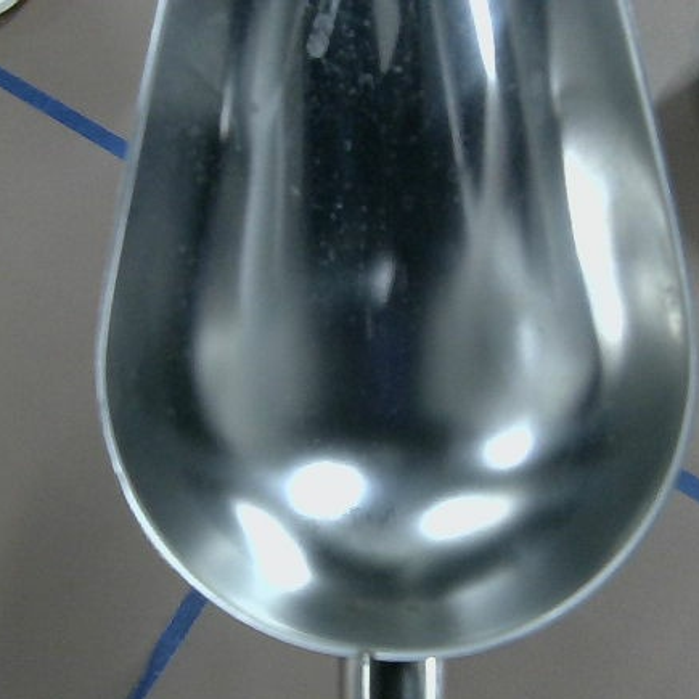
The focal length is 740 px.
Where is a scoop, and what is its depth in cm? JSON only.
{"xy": [396, 336], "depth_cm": 10.9}
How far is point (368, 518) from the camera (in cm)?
10.1
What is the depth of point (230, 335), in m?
0.108
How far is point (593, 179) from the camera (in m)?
0.113
